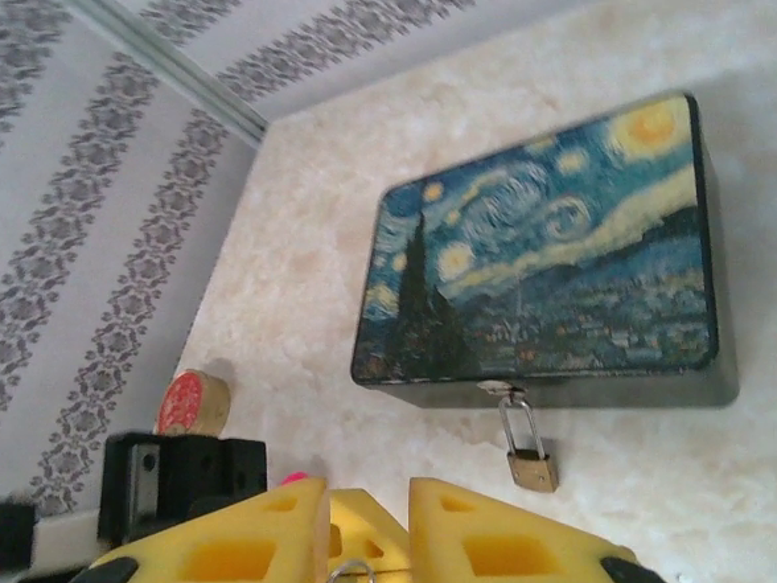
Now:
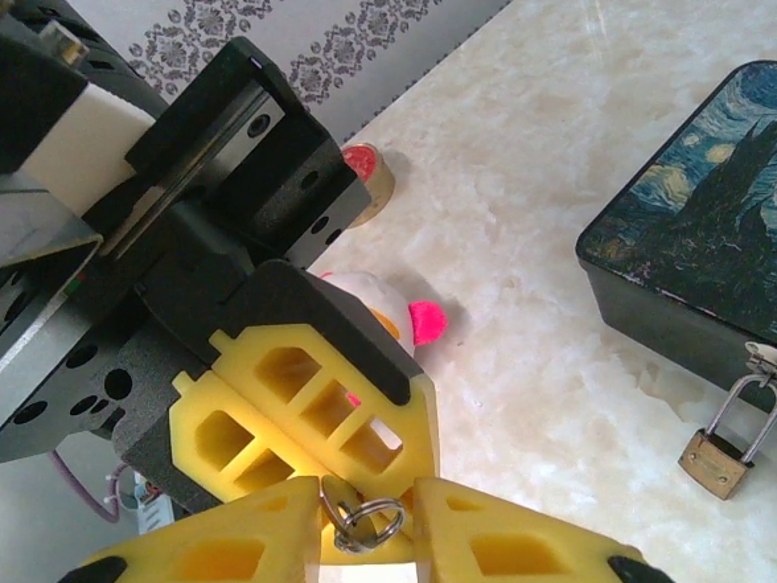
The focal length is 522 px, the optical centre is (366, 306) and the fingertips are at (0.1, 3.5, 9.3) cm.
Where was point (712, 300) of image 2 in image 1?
[444, 369]
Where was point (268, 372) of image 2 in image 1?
out of view
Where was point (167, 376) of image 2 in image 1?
out of view
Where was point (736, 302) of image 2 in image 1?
[456, 361]
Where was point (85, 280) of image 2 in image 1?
out of view
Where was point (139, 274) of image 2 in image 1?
out of view
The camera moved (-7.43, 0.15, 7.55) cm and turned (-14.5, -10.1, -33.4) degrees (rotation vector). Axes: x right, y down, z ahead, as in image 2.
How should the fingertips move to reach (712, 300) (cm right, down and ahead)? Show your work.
In image 1: (444, 369)
Lens distortion: small
Without the rotation = (444, 369) rotated by (14.5, 10.1, 33.4) degrees = (524, 304)
Shift in x = 524 − 712 = -188 px
Pixels from centre = 524 − 366 = 158 px
Depth = (focal length × move right − pixels from centre × move ahead) ÷ shift = (522 × (-7.43) − 158 × 7.55) ÷ (-188) = (-3878.46 − 1192.9) ÷ (-188) = -5071.36 ÷ (-188) = 27.0 cm
Right of the camera ≈ 18.2 cm
Down from the camera ≈ -0.3 cm
Offset = (right, down, depth) − fingertips = (18.2, -0.3, 27.0) − (0.1, 3.5, 9.3) = (18.1, -3.8, 17.7) cm
Between the fingers? no
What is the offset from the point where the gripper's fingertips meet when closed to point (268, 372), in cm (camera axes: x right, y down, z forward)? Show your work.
In image 1: out of view, so can't triangulate
Estimated depth ≈ 10.4 cm
Right of the camera = (x − centre x) × depth ÷ focal length = (268 − 366) × 10.4 ÷ 522 = -2.0 cm
Down from the camera = (y − centre y) × depth ÷ focal length = (372 − 306) × 10.4 ÷ 522 = 1.3 cm
Offset = (right, down, depth) − fingertips = (-2.0, 1.3, 10.4) − (0.1, 3.5, 9.3) = (-2.1, -2.2, 1.1) cm
Between the fingers? no
